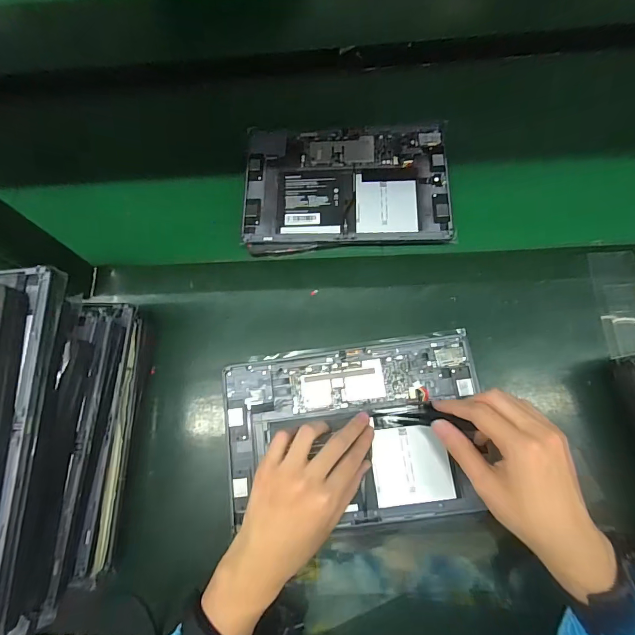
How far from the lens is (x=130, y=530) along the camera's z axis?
0.398 m

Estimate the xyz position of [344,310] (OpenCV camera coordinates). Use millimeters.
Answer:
(31, -8, 437)

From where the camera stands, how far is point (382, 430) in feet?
1.246

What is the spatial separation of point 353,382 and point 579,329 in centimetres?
25.9

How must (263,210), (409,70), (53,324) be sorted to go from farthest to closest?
(409,70) > (263,210) > (53,324)

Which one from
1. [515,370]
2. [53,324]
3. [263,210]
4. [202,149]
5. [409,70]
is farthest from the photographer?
[202,149]

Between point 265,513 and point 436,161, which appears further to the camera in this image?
point 436,161

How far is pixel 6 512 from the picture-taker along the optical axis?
10.36 inches

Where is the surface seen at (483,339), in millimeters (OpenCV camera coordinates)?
(180, 24, 416)

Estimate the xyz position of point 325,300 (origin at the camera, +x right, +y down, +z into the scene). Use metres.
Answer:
(0.010, -0.019, 0.443)

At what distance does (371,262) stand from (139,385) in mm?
295

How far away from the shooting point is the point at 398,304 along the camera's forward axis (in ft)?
1.417

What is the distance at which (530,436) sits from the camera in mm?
289

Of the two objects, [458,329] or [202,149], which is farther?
[202,149]

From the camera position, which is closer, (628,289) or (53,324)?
(53,324)

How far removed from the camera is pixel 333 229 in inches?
18.37

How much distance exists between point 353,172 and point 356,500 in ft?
1.251

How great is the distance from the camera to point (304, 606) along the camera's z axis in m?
0.383

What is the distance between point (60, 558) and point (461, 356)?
0.404 m

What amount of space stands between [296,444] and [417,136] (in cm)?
41.3

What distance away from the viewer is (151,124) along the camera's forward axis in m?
0.866

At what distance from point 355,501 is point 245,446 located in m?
0.120

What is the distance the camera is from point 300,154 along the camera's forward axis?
505 millimetres
